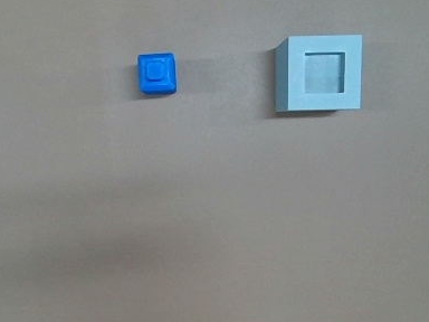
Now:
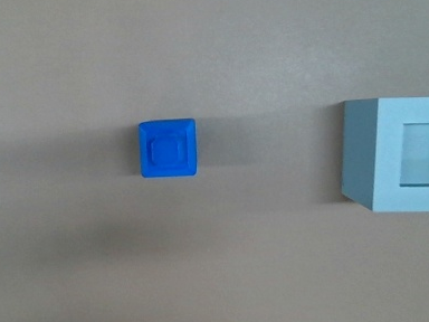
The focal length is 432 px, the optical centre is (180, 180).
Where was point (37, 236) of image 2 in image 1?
[64, 144]
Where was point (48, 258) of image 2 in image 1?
[72, 160]
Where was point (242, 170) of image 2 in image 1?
[207, 95]
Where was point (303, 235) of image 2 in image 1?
[250, 141]
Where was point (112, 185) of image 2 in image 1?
[118, 106]
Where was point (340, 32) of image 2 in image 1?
[271, 1]
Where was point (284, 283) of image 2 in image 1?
[237, 175]
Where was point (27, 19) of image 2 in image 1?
out of view
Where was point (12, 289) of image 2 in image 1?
[46, 183]
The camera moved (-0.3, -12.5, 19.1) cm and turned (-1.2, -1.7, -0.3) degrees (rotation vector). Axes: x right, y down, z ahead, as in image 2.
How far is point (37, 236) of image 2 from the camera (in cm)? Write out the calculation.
Match in image 1: (64, 144)
Lens distortion: small
Corrected for the turn = (64, 144) rotated by (1.2, 1.7, 0.3) degrees = (78, 135)
Parallax in y = 135 - 236 = -101 px
Pixels from centre = 135 - 180 = -45 px
Depth = (focal length * move down - pixels from centre * move ahead) / parallax = (432 * (-12.5) - (-45) * 19.1) / (-101) = (-5400 - (-859.5)) / (-101) = -4540.5 / (-101) = 45.0 cm
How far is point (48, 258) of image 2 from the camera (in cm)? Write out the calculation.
Match in image 1: (72, 160)
Lens distortion: small
Corrected for the turn = (72, 160) rotated by (1.2, 1.7, 0.3) degrees = (86, 151)
Parallax in y = 151 - 258 = -107 px
Pixels from centre = 151 - 180 = -29 px
Depth = (focal length * move down - pixels from centre * move ahead) / parallax = (432 * (-12.5) - (-29) * 19.1) / (-107) = (-5400 - (-553.9)) / (-107) = -4846.1 / (-107) = 45.3 cm
